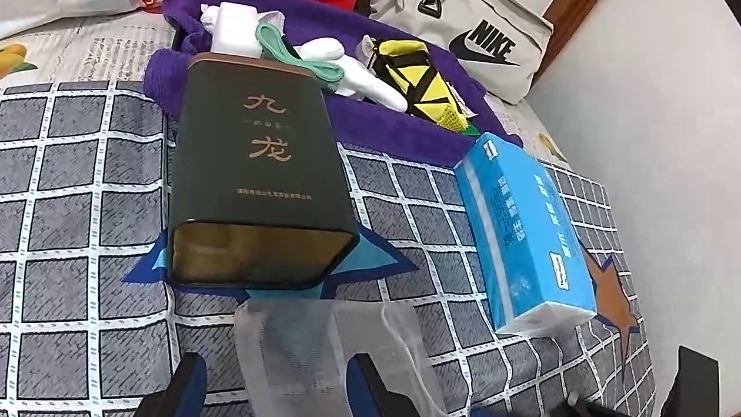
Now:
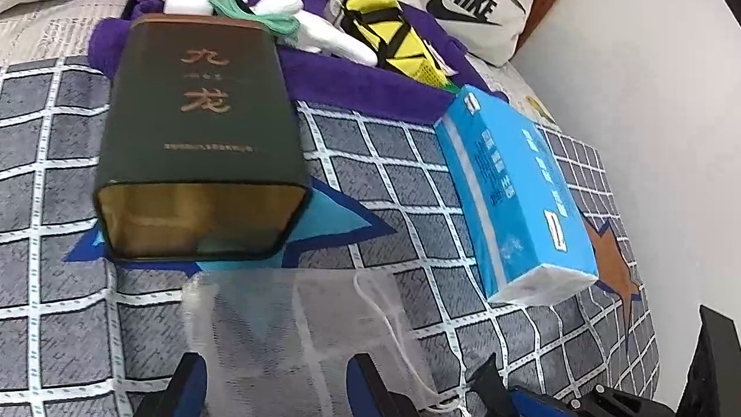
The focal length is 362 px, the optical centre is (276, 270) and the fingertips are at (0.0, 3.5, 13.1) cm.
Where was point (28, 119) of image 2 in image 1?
[82, 139]
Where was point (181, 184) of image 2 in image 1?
[250, 226]
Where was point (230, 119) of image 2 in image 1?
[291, 168]
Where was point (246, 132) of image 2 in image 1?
[306, 181]
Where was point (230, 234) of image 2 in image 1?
[278, 266]
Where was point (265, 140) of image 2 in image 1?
[322, 190]
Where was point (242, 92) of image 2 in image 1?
[300, 142]
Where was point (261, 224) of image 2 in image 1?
[306, 260]
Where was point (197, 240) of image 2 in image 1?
[248, 270]
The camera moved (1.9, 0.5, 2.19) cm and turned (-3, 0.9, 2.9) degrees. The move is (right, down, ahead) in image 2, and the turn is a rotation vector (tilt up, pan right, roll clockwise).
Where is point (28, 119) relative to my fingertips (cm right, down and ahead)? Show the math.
Same point in image 1: (82, 139)
Lens distortion: too large to triangulate
Depth ≈ 16.3 cm
Right of the camera ≈ -14.6 cm
Down from the camera ≈ -9.0 cm
Offset = (right, down, depth) - fingertips = (-14.6, -9.0, 16.3) - (0.0, 3.5, 13.1) = (-14.6, -12.5, 3.2) cm
If I closed now, would that point be between the fingertips? no
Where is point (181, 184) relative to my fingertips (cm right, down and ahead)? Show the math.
Same point in image 1: (250, 226)
Lens distortion: too large to triangulate
Depth ≈ 11.3 cm
Right of the camera ≈ -3.1 cm
Down from the camera ≈ -2.8 cm
Offset = (right, down, depth) - fingertips = (-3.1, -2.8, 11.3) - (0.0, 3.5, 13.1) = (-3.1, -6.3, -1.8) cm
If I closed now, would that point be between the fingertips? no
